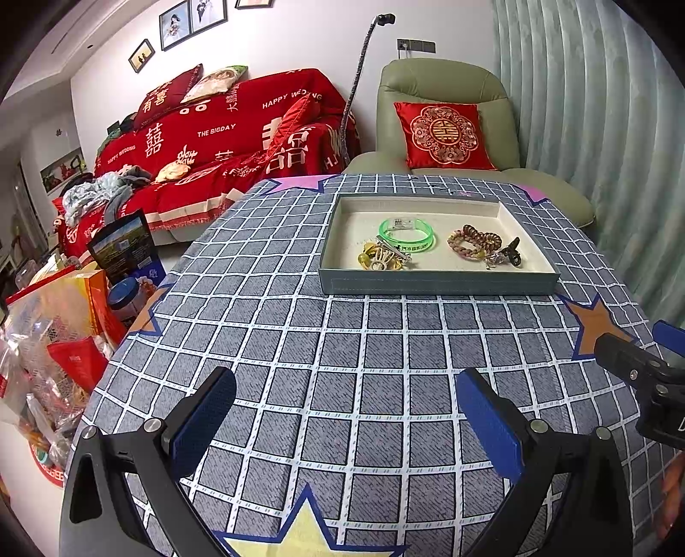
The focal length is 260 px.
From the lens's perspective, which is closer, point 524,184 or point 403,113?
point 524,184

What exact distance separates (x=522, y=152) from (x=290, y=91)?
55.25 inches

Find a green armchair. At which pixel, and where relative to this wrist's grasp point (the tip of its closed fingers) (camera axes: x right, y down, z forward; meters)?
[444,82], offset (0.507, -1.119, 0.836)

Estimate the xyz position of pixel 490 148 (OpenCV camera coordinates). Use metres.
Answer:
(0.706, -0.706, 1.002)

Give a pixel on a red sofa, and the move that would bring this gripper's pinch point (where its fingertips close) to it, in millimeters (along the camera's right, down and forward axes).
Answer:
[223,141], offset (-805, -1033, 1266)

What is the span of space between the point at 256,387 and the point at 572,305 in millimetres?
379

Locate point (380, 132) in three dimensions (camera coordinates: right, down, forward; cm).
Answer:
(17.7, -82.1, 116.0)

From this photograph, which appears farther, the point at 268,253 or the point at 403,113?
the point at 403,113

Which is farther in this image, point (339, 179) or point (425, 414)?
point (339, 179)

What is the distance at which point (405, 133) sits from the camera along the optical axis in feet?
3.345

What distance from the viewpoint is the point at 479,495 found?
0.421 feet

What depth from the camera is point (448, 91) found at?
982 mm

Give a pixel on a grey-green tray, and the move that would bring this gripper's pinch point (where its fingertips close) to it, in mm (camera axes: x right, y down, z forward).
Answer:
[436,280], offset (95, -48, 135)

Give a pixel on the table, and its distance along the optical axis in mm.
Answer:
[299,342], 248 mm

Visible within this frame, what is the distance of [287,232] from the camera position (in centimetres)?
40.9

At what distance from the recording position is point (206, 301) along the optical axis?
302 mm

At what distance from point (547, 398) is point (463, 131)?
1174mm

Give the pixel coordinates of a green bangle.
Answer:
[408, 232]

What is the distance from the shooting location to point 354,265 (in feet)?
1.068

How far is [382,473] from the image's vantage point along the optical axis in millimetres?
155

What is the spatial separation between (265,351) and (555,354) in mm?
296

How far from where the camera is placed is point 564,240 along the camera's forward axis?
364 millimetres
